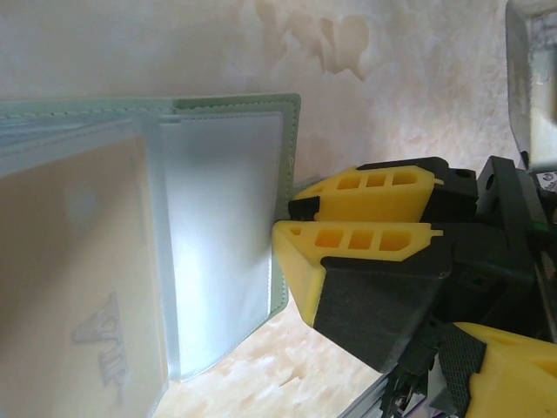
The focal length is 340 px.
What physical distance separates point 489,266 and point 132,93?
0.11 metres

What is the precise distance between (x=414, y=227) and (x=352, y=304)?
0.109 feet

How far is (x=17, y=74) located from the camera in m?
0.08

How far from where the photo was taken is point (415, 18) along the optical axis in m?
0.20

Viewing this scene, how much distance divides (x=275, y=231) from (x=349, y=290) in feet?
0.14

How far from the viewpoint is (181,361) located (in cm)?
13.9

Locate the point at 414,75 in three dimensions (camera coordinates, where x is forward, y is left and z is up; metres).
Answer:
(0.215, -0.090, 0.086)

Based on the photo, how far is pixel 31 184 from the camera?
0.262ft

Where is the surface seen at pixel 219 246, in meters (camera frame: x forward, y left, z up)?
(0.133, 0.021, -0.014)

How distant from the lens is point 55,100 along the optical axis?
0.08m

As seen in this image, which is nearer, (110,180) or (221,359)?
(110,180)

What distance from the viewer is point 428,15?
0.674ft

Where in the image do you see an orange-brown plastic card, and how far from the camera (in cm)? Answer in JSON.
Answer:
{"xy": [70, 279], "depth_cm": 9.0}

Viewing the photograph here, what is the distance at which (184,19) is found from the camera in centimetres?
10.0

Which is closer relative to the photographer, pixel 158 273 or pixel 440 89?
pixel 158 273

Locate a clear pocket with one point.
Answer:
(156, 217)

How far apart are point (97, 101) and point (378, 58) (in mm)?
146

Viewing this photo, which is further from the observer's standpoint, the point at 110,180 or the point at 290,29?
the point at 290,29

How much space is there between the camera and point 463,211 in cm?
13.3
